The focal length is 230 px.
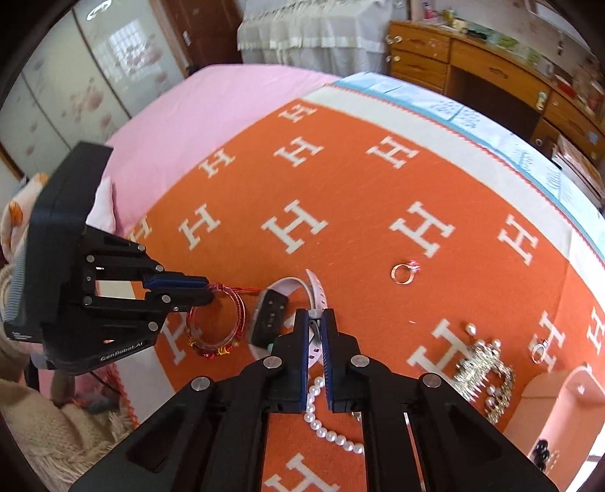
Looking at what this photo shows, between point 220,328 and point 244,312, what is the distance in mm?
30

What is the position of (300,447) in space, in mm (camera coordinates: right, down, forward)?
(-9, 143, 131)

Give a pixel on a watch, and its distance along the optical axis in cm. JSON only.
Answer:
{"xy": [270, 322], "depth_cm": 16.4}

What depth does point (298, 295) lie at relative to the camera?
0.188m

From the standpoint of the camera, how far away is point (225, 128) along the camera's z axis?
1.797 ft

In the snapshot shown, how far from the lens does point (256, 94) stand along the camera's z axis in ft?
2.054

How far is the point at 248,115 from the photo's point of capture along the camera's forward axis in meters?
0.560

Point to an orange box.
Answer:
[559, 408]

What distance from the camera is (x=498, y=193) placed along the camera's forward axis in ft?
0.656

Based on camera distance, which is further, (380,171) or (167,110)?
(167,110)

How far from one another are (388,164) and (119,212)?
0.700 m

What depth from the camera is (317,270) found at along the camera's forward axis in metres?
0.197

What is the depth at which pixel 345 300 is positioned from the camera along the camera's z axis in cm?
18.1

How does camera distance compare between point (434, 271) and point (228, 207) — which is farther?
point (228, 207)

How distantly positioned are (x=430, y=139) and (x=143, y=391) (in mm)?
473

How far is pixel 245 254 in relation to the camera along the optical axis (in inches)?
8.55

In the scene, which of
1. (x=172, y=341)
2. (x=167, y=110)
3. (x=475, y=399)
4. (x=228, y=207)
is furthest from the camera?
(x=167, y=110)

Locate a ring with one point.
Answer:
(404, 271)

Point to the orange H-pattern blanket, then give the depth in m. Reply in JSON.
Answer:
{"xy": [340, 182], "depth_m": 0.237}

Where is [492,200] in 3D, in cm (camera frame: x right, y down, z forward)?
(20.4, -6.5, 19.8)

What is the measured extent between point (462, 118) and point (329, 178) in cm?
27.8
